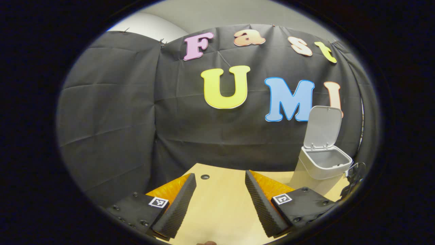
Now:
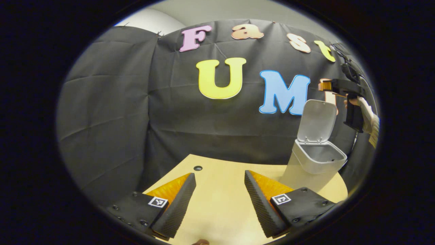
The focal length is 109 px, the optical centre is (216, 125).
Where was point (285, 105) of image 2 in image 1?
[291, 112]
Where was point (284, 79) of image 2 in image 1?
[289, 85]
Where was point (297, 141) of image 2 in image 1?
[303, 148]
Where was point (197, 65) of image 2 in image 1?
[202, 74]
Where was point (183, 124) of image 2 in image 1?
[189, 133]
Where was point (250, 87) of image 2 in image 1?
[256, 95]
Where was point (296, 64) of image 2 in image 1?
[299, 69]
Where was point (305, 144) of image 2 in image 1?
[311, 151]
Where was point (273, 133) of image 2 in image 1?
[280, 140]
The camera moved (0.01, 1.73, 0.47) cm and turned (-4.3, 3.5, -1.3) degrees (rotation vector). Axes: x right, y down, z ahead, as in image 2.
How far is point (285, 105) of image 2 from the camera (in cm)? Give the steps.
Same point in image 1: (291, 112)
Lens distortion: too large to triangulate
Estimated depth: about 57.9 cm
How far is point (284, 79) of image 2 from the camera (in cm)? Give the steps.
Same point in image 1: (289, 85)
Lens distortion: too large to triangulate
Estimated depth: about 54.8 cm
